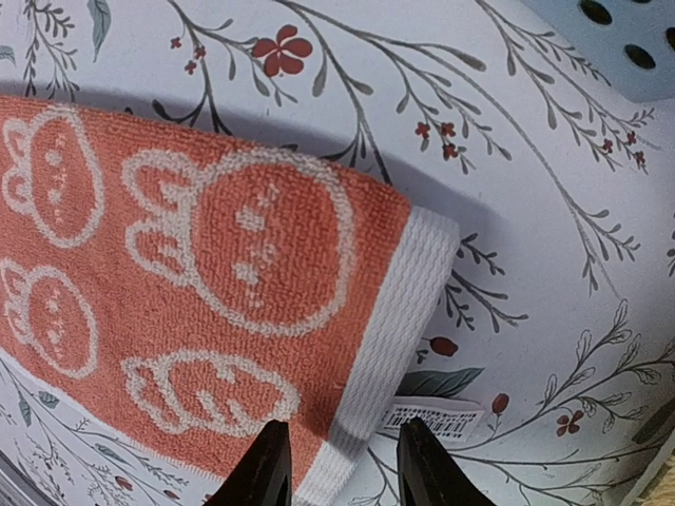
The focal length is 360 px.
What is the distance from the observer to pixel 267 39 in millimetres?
86

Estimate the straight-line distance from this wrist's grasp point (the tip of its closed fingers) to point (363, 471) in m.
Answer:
0.035

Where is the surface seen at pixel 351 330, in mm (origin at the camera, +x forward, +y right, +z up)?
(93, 3, -21)

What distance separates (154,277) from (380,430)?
8.6cm

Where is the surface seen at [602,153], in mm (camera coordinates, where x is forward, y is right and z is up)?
(81, 75, 28)

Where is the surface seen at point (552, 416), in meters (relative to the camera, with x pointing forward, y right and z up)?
(0.101, 0.074, -0.058)

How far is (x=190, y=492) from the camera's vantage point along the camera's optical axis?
0.424ft

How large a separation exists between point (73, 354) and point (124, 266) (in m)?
0.056

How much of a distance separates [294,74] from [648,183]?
0.110m

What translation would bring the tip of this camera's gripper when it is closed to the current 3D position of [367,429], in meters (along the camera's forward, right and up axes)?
(0.007, 0.007, -0.002)

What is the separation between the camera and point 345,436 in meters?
0.102

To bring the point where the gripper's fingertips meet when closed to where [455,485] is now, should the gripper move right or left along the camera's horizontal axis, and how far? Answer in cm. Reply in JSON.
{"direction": "right", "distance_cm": 2.2}

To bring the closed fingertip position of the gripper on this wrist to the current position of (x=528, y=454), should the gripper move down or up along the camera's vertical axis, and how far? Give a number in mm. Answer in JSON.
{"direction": "down", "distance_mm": 23}

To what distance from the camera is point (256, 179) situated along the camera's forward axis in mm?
86

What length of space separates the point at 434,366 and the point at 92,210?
118mm

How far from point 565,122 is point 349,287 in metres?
0.075

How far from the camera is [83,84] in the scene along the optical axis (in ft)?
0.308

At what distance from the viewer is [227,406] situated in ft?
0.349

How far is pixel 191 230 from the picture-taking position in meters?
0.092

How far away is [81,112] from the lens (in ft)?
0.282

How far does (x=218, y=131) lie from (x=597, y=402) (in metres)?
0.153

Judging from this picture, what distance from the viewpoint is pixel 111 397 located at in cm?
11.2
